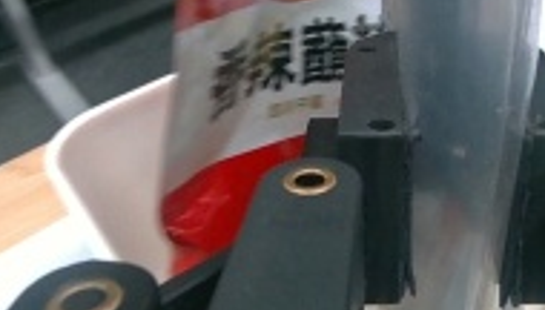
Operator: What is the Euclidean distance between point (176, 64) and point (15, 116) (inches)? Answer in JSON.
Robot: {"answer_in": 62.4}
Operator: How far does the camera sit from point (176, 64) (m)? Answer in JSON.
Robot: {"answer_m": 0.189}
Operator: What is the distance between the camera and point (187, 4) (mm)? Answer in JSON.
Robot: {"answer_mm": 185}
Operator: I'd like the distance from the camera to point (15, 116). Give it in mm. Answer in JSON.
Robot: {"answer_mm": 1663}
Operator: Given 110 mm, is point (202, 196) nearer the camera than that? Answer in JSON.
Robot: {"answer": false}
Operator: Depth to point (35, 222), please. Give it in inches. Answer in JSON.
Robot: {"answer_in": 15.0}
